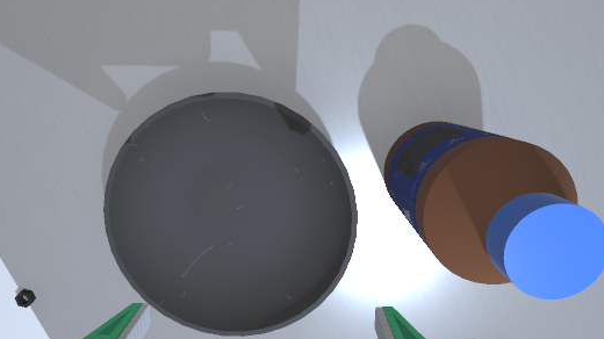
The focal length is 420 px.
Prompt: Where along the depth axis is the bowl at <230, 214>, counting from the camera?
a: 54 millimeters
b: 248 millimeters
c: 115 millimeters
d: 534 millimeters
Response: b

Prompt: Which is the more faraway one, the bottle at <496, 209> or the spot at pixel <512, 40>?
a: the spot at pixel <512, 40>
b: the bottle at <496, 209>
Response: a

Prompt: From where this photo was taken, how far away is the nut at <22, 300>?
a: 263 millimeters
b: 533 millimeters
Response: a

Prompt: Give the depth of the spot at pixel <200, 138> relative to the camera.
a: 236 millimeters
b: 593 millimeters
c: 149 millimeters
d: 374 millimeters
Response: a

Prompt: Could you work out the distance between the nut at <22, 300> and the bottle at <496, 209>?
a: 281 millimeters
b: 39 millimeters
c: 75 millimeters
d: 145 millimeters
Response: a

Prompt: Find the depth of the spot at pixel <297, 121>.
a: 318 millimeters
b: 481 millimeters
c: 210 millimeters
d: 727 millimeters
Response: c

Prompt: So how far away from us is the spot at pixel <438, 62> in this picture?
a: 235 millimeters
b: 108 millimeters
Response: a

